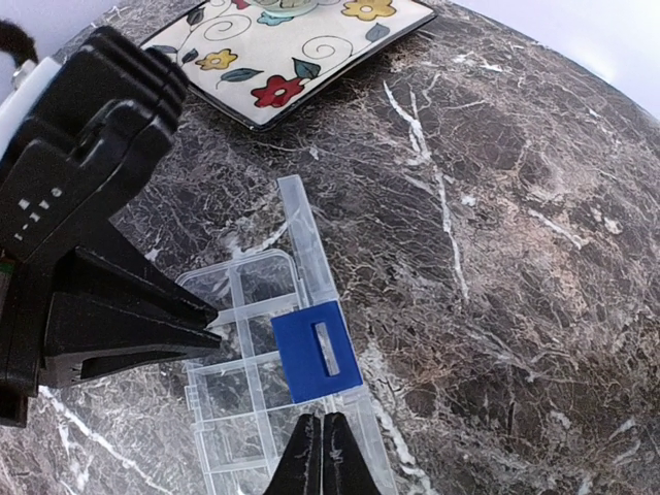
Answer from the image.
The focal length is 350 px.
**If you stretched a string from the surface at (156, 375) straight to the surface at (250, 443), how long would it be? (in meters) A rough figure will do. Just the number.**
0.06

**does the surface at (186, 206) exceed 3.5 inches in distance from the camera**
Yes

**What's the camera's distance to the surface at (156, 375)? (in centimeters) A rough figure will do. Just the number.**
17

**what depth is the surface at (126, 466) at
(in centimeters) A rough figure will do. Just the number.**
15

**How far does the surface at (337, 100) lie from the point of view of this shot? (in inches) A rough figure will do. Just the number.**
9

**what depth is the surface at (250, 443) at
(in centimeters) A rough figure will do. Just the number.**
15

